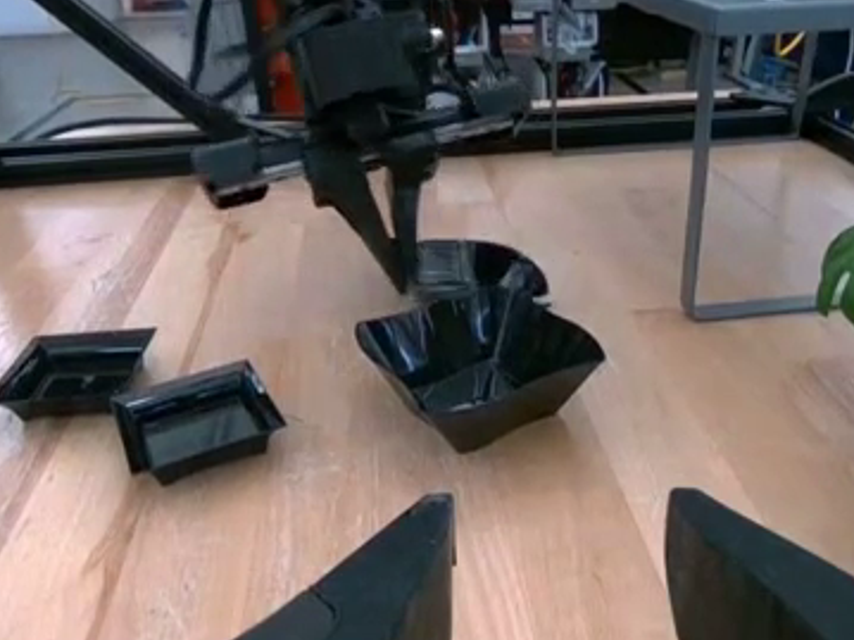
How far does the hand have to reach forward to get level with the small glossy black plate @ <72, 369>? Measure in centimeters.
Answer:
~25.4 centimeters
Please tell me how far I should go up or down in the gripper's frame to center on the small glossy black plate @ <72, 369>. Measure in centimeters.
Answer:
down 6.6 centimeters
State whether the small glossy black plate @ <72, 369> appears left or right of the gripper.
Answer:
left
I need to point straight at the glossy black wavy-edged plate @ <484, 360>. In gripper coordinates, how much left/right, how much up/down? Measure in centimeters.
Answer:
left 0.6 centimeters / down 6.1 centimeters
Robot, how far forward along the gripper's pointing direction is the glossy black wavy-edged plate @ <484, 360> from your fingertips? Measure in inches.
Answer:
~10.0 inches
